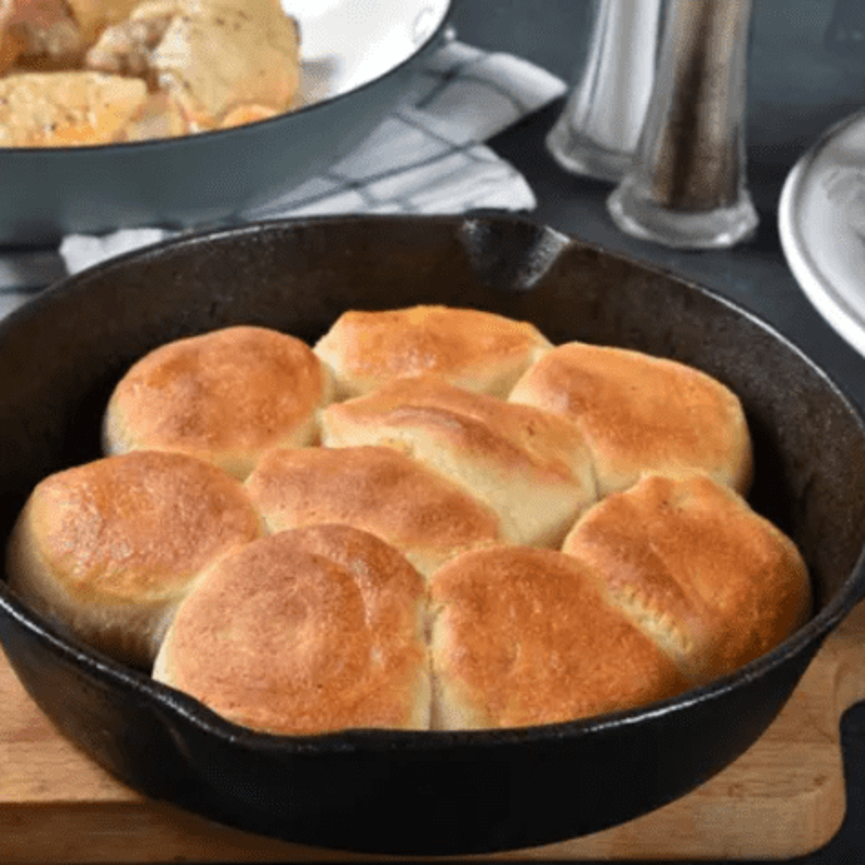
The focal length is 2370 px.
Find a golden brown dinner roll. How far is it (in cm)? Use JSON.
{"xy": [306, 636], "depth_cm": 64.0}
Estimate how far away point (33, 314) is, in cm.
74.3
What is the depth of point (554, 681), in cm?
63.8
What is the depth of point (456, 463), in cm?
70.3
